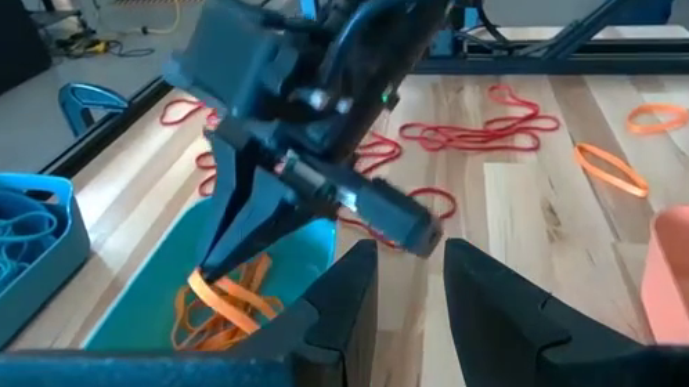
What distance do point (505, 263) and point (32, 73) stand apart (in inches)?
145.44

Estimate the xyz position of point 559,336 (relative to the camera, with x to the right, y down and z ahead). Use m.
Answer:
(0.030, 0.020, 0.060)

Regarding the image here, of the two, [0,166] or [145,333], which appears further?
[0,166]

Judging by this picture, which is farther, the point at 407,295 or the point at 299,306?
the point at 407,295

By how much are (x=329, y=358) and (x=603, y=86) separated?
573mm

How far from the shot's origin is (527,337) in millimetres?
61

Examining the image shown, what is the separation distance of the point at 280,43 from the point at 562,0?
12.015 feet

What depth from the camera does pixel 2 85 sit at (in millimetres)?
2943

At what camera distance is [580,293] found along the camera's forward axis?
0.943 ft

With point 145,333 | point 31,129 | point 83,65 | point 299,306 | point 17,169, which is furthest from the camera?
point 83,65

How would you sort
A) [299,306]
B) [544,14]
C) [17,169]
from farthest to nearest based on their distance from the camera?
[544,14] > [17,169] > [299,306]

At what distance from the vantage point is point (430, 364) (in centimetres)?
26.3

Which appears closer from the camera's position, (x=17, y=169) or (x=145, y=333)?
(x=145, y=333)

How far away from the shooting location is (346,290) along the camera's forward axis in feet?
0.25

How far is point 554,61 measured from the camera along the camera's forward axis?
0.54 m

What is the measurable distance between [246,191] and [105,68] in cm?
344.0

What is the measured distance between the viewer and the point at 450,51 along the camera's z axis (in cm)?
56.3

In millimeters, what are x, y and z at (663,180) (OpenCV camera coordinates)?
(276, -11, 366)

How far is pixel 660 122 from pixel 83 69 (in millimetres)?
3551

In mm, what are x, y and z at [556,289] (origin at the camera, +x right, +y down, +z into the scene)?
(143, 65, 293)

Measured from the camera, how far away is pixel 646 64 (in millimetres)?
519

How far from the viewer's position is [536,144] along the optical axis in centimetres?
43.0
